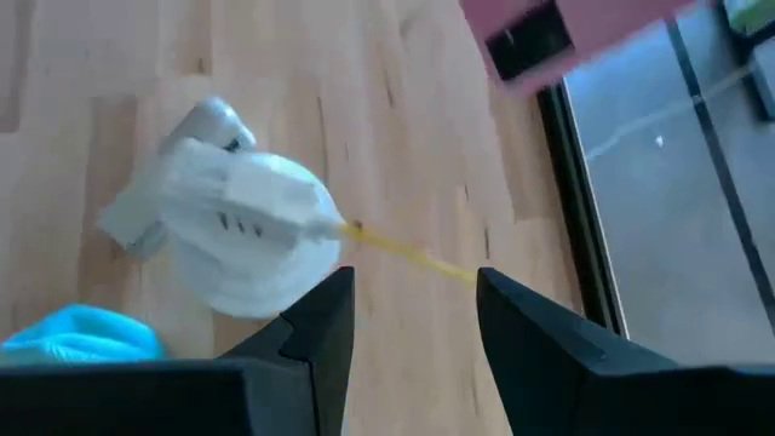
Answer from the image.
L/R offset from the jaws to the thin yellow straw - right: 59 millimeters
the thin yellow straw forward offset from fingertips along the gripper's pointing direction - 212 millimeters
